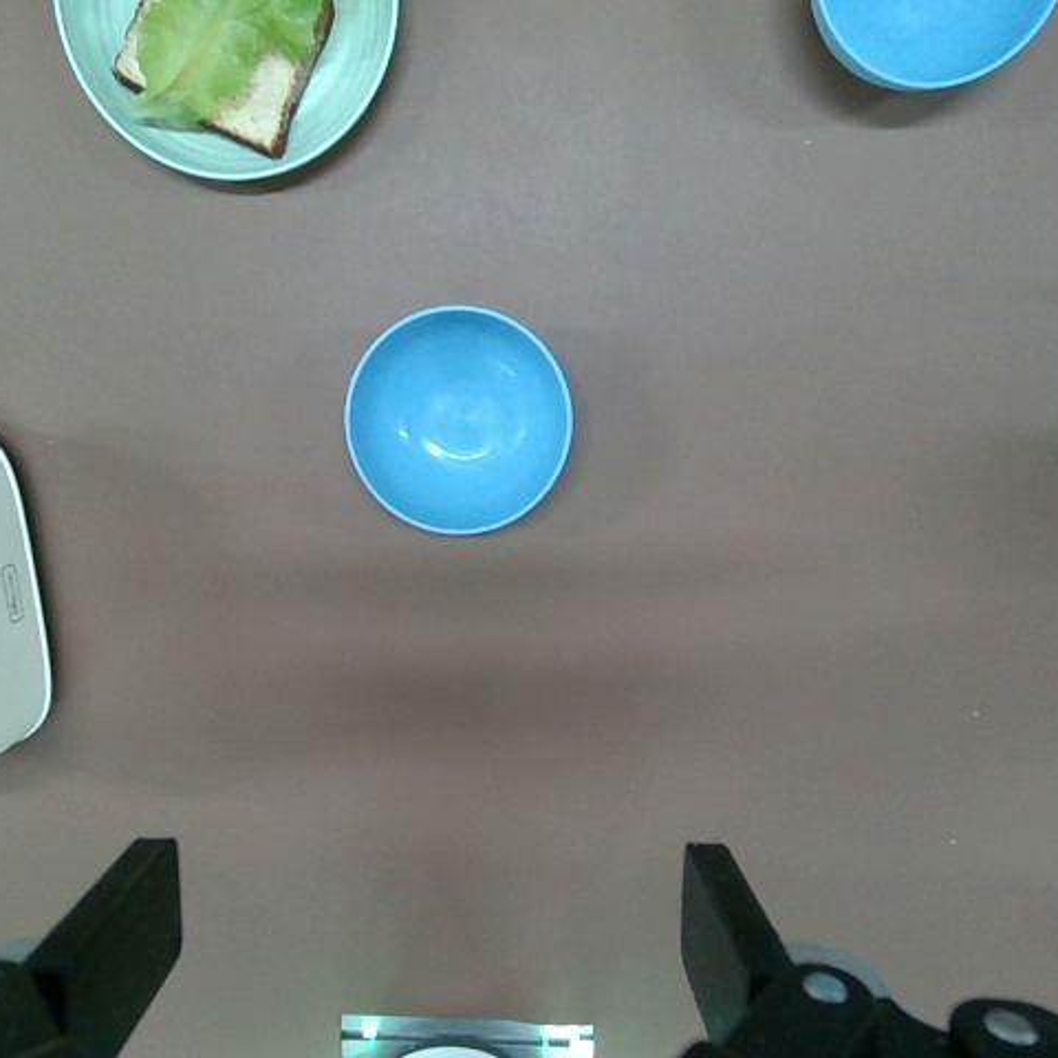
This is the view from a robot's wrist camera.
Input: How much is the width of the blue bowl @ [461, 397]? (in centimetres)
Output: 13.5 cm
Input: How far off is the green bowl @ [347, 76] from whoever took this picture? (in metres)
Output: 0.503 m, roughly.
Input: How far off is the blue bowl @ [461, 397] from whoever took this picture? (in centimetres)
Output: Looks like 54.0 cm.
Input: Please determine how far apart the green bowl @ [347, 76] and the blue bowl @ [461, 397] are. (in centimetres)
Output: About 20.1 cm.
